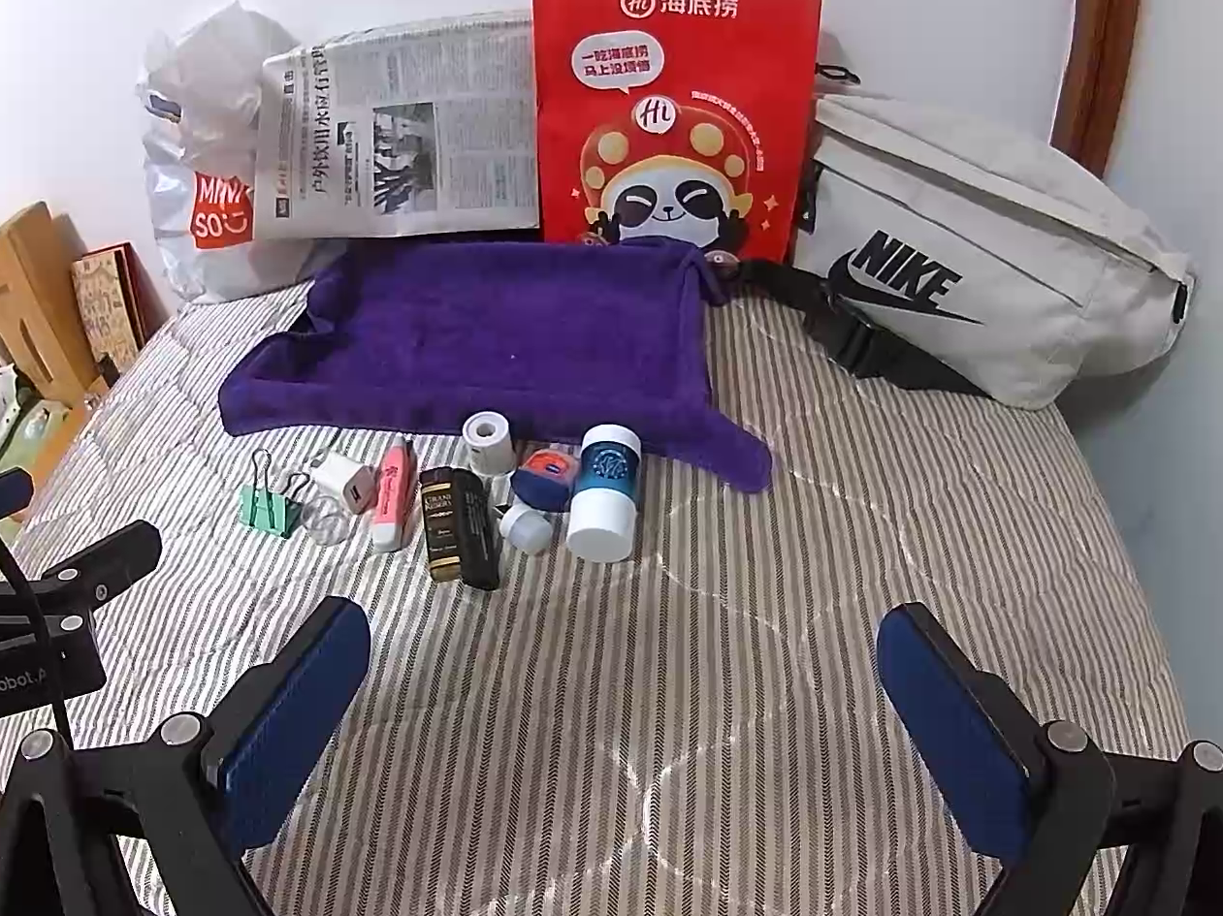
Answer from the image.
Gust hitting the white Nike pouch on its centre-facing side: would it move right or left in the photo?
right

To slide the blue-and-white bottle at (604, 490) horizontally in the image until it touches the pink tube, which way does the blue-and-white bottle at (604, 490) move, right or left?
left

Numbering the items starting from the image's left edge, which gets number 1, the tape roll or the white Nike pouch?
the tape roll

